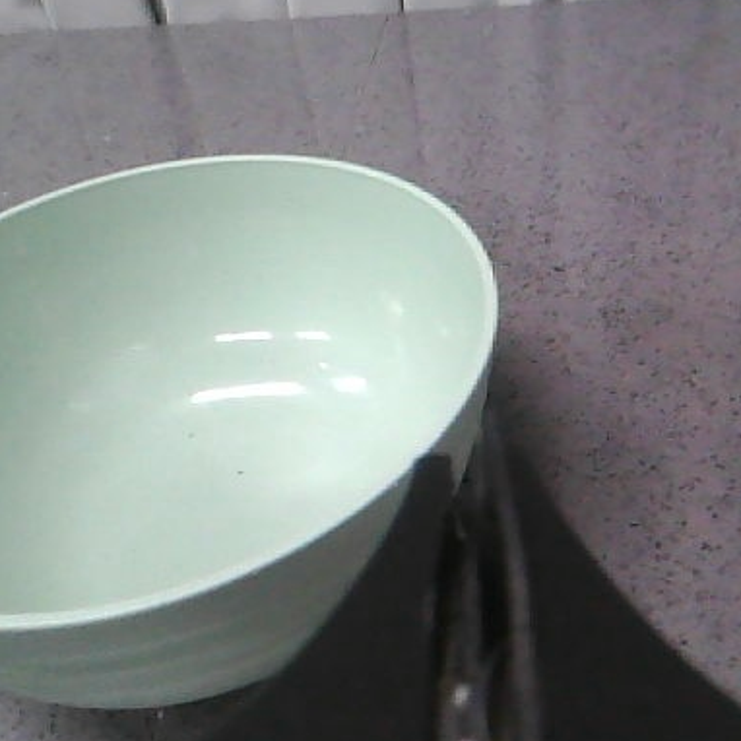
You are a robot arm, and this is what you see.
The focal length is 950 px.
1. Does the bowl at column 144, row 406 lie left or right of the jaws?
Left.
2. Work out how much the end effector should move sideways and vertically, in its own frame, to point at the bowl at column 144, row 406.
Left 4.8 inches / down 4.2 inches.
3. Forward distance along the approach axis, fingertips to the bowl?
8.6 inches.
